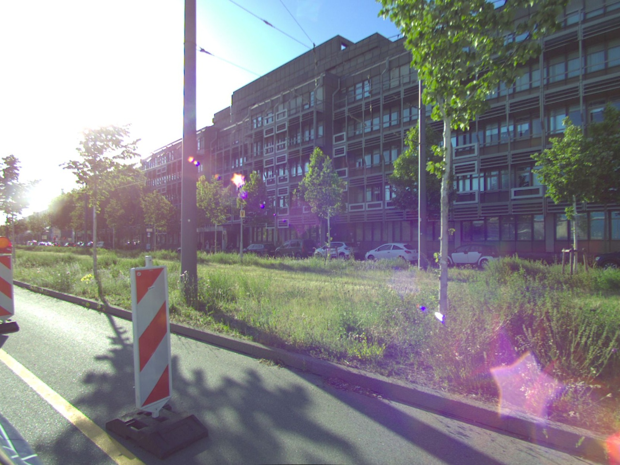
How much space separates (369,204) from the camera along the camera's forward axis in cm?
4229

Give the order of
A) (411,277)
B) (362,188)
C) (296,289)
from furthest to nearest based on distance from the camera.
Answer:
(362,188) > (411,277) > (296,289)

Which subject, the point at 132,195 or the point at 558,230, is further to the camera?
the point at 132,195

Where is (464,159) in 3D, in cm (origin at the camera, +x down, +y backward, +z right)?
(-632, -3456, 1369)

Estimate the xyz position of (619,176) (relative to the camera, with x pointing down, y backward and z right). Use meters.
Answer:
(-2.83, -20.35, 16.07)

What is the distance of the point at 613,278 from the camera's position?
10866 mm

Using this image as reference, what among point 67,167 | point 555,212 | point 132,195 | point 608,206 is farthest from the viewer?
point 132,195

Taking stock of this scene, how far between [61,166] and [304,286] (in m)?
8.28

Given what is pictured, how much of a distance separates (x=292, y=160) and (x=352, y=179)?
380 inches

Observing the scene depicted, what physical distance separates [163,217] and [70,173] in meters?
23.1

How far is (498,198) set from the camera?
110 feet

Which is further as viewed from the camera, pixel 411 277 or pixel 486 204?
pixel 486 204

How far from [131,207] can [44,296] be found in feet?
241

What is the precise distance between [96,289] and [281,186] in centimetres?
4039

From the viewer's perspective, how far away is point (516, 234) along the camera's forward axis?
32358 millimetres

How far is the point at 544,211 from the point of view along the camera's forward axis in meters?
29.8

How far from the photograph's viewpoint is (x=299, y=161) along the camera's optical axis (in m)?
48.7

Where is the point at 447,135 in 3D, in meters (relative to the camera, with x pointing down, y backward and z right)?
(-1.19, -4.88, 1.73)

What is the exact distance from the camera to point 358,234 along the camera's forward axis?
1779 inches

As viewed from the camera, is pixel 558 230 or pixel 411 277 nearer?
pixel 411 277

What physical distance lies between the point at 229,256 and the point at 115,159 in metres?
12.0

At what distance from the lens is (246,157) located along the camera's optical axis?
184 feet

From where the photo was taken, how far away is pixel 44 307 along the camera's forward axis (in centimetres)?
861
